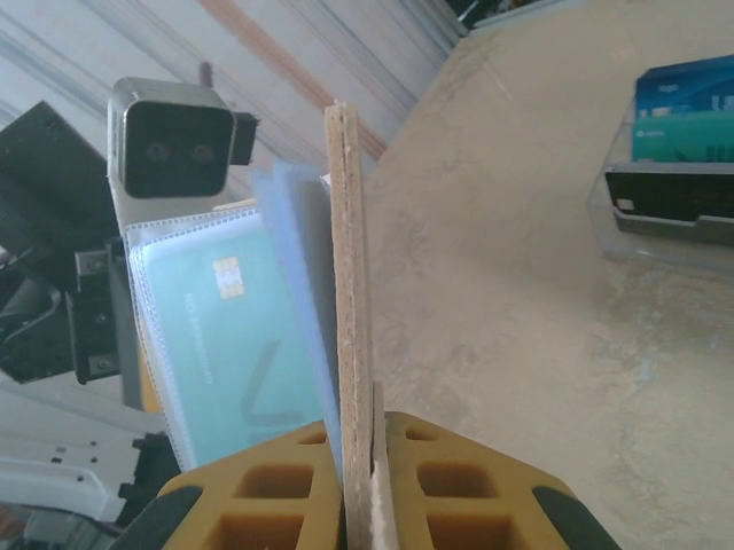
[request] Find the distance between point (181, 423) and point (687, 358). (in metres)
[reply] 0.294 meters
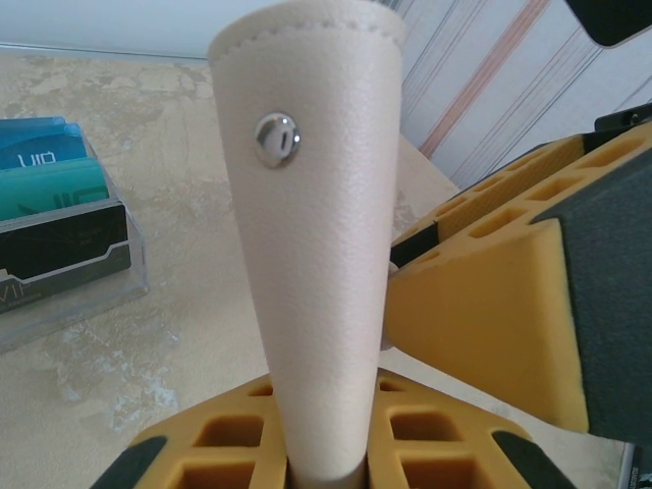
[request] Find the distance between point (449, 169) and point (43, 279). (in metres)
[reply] 0.678 meters
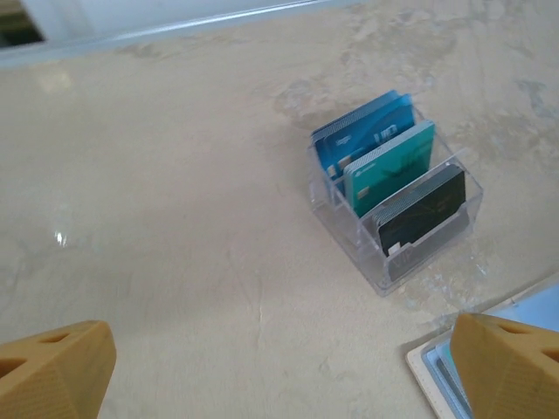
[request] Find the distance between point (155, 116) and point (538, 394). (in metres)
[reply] 0.364 meters
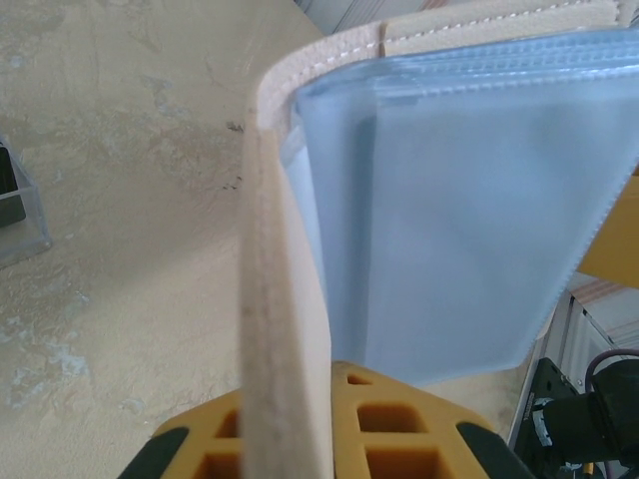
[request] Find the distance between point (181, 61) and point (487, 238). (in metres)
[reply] 0.436 meters
